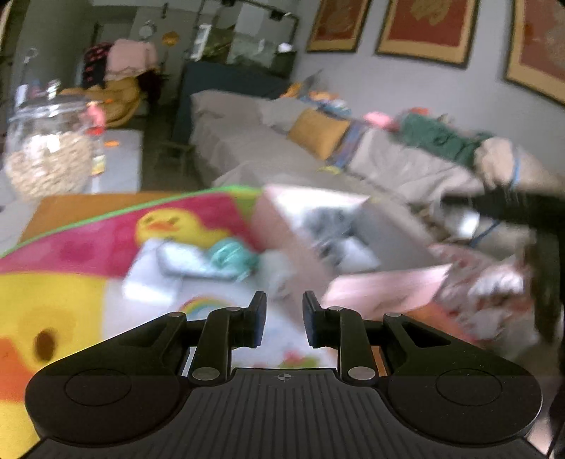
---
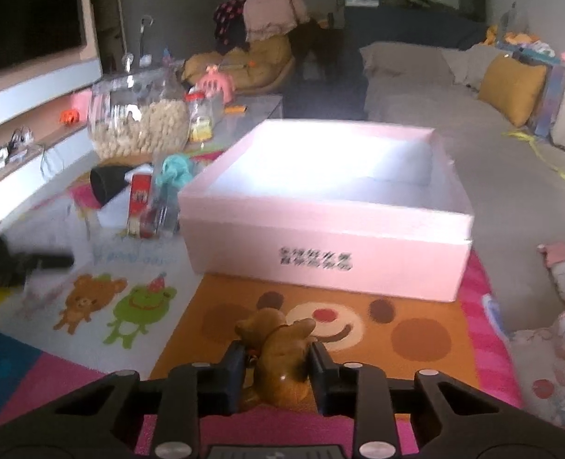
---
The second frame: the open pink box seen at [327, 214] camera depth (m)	0.212
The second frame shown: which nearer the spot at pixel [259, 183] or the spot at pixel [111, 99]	spot at pixel [259, 183]
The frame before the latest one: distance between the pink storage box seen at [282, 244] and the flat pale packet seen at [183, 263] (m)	0.108
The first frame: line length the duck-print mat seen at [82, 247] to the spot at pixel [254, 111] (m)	2.010
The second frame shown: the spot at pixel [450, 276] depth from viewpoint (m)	0.209
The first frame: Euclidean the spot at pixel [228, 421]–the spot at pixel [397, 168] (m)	1.226
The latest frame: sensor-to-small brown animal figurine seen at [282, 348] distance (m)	0.121
